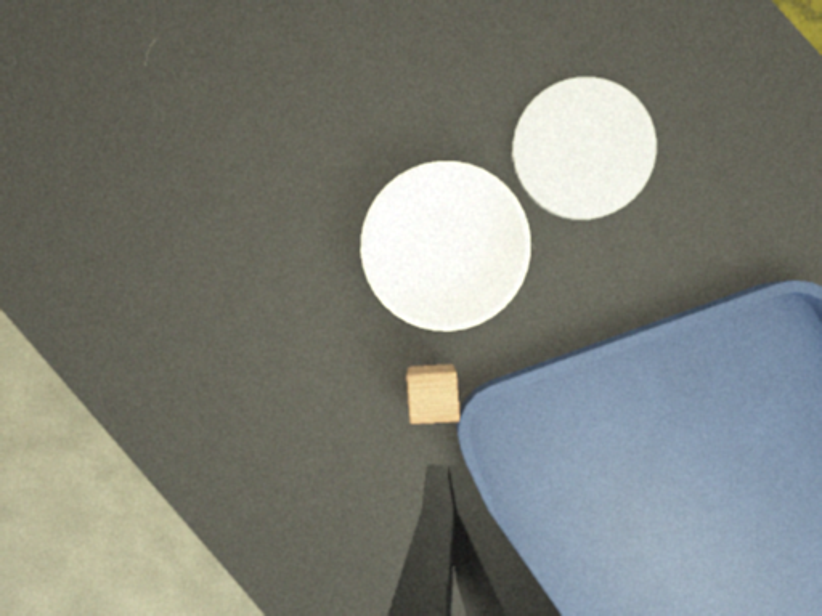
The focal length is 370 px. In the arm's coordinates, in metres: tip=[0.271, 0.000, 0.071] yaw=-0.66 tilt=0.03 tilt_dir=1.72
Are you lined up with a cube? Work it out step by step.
Cube: at (432, 393)
Going straight down, the gripper lands at: (436, 399)
Offset right in the picture ≈ -0.002 m
Offset up in the picture ≈ 0.003 m
Picture right, in the arm's axes = (cos(yaw), sin(yaw)) = (cos(-0.66), sin(-0.66)) = (0.790, -0.613)
Picture up, in the arm's axes = (-sin(yaw), cos(yaw)) = (0.613, 0.790)
Move = offset right · picture right + offset up · picture up = -0.002 · (0.790, -0.613) + 0.003 · (0.613, 0.790) = (0.000, 0.004) m
Goal = tip + move = (0.271, 0.000) + (0.000, 0.004) = (0.271, 0.004) m
Length of the move = √(0.000² + 0.004²) = 0.004 m
Lined up (within 0.02 m)? 0.004 < 0.02, so yes
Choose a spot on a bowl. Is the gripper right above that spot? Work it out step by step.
Bowl: at (445, 246)
Going straight down, the gripper lands at: (436, 399)
Offset right in the picture ≈ 0.007 m
Offset up in the picture ≈ 0.102 m
Picture right, in the arm's axes = (cos(yaw), sin(yaw)) = (cos(-0.66), sin(-0.66)) = (0.790, -0.613)
Picture up, in the arm's axes = (-sin(yaw), cos(yaw)) = (0.613, 0.790)
Move = offset right · picture right + offset up · picture up = 0.007 · (0.790, -0.613) + 0.102 · (0.613, 0.790) = (0.068, 0.076) m
Goal = tip + move = (0.271, 0.000) + (0.068, 0.076) = (0.339, 0.076) m
Length of the move = √(0.068² + 0.076²) = 0.102 m
Lined up (within 0.02 m)? 0.102 ≥ 0.02, so no
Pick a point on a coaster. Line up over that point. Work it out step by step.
Coaster: at (583, 148)
Going straight down, the gripper lands at: (436, 399)
Offset right in the picture ≈ 0.103 m
Offset up in the picture ≈ 0.170 m
Picture right, in the arm's axes = (cos(yaw), sin(yaw)) = (cos(-0.66), sin(-0.66)) = (0.790, -0.613)
Picture up, in the arm's axes = (-sin(yaw), cos(yaw)) = (0.613, 0.790)
Move = offset right · picture right + offset up · picture up = 0.103 · (0.790, -0.613) + 0.170 · (0.613, 0.790) = (0.186, 0.071) m
Goal = tip + move = (0.271, 0.000) + (0.186, 0.071) = (0.457, 0.071) m
Length of the move = √(0.186² + 0.071²) = 0.199 m
Lined up to begin with (within 0.02 m)? 0.199 ≥ 0.02, so no
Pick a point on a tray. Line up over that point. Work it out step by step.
Tray: at (667, 462)
Going straight down, the gripper lands at: (436, 399)
Offset right in the picture ≈ 0.162 m
Offset up in the picture ≈ -0.050 m
Picture right, in the arm's axes = (cos(yaw), sin(yaw)) = (cos(-0.66), sin(-0.66)) = (0.790, -0.613)
Picture up, in the arm's axes = (-sin(yaw), cos(yaw)) = (0.613, 0.790)
Move = offset right · picture right + offset up · picture up = 0.162 · (0.790, -0.613) + (-0.050) · (0.613, 0.790) = (0.097, -0.139) m
Goal = tip + move = (0.271, 0.000) + (0.097, -0.139) = (0.368, -0.139) m
Length of the move = √(0.097² + (-0.139)²) = 0.169 m
Lined up to begin with (within 0.02 m)? 0.169 ≥ 0.02, so no
